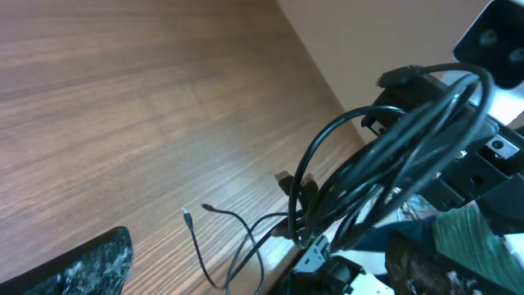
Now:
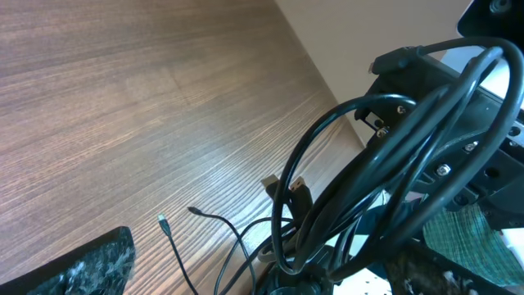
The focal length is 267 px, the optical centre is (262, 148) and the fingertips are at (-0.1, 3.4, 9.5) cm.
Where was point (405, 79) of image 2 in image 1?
[407, 94]
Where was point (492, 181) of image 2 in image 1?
[477, 187]
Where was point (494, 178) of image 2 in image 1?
[479, 184]
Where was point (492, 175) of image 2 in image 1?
[477, 182]
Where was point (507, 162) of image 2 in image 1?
[490, 170]
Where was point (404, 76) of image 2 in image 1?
[407, 91]
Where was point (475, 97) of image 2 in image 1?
[463, 113]
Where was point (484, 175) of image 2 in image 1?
[470, 182]
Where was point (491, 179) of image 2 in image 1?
[477, 185]
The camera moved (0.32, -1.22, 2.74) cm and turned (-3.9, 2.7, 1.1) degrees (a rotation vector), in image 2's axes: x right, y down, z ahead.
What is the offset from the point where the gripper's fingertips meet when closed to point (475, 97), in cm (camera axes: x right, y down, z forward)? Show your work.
Match in image 1: (463, 113)
Lens distortion: small
With the camera's turn undone = (463, 113) rotated by (3.9, -2.7, -1.1) degrees = (445, 92)
Disparity in x = 445 - 475 = -30 px
Pixels from centre = 445 - 262 = 183 px
Depth = (focal length · move right - pixels from centre · move ahead) / disparity = (267 · 0.32 - 183 · 2.74) / (-30) = (85.44 - 501.42) / (-30) = -415.98 / (-30) = 13.9 cm
Right of the camera ≈ 11.3 cm
Down from the camera ≈ -2.7 cm
From the fingertips = (right, down, depth) - fingertips = (11.3, -2.7, 13.9) - (-0.1, 3.4, 9.5) = (11.4, -6.1, 4.4) cm
Would closing now pinch that exact spot? no
